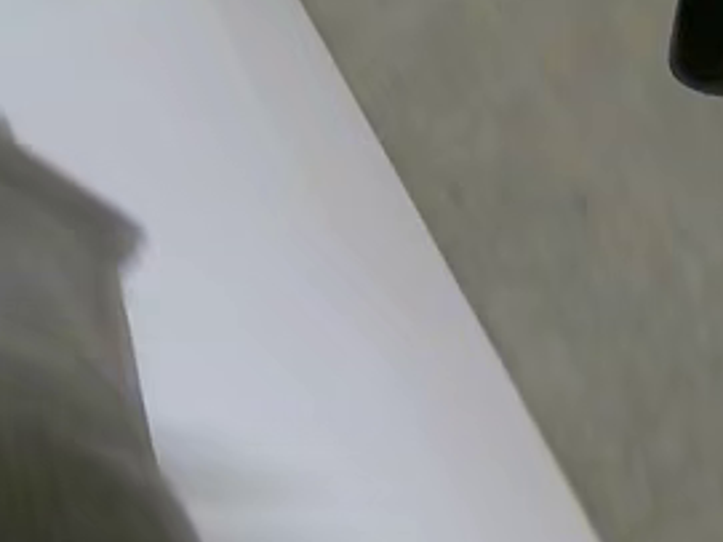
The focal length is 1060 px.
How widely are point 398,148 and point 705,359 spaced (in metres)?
0.277

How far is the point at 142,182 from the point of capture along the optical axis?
17.62 inches

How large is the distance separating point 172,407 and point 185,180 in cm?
15.0

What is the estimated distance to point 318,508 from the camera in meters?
0.395

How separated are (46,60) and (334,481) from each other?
0.211 meters

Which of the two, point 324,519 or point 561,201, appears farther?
point 561,201

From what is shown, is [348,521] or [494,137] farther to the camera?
[494,137]

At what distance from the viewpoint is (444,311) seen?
2.172ft

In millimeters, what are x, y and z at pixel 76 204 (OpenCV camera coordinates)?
(-103, -24, 390)

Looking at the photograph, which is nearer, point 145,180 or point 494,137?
point 145,180

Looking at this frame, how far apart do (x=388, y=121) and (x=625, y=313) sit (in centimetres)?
24.0

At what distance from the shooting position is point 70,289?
34.7 cm

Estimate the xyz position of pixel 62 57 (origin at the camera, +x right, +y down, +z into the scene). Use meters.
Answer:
(-0.127, -0.090, 0.461)

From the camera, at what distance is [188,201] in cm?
47.0

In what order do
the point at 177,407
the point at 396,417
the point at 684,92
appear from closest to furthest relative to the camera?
1. the point at 177,407
2. the point at 396,417
3. the point at 684,92

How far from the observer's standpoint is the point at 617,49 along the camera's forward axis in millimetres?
701

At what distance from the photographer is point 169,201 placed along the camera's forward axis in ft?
1.493

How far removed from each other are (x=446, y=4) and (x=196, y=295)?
0.435 metres

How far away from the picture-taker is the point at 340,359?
0.493 m

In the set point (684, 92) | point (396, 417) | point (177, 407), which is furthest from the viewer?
point (684, 92)

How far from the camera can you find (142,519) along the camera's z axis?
0.990 feet

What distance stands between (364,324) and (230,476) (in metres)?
0.192

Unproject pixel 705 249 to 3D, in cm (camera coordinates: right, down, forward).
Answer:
(21.0, -1.3, 63.7)
